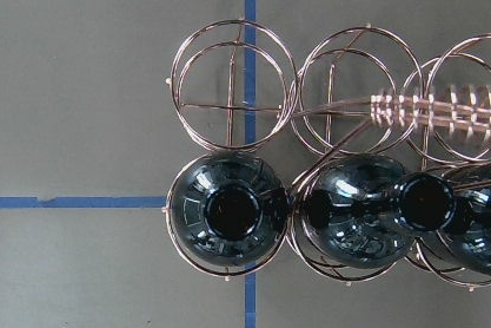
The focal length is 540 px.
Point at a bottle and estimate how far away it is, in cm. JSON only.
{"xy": [227, 199], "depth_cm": 23.5}
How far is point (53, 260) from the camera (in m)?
0.489
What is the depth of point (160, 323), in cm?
49.8
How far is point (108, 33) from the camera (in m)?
0.471
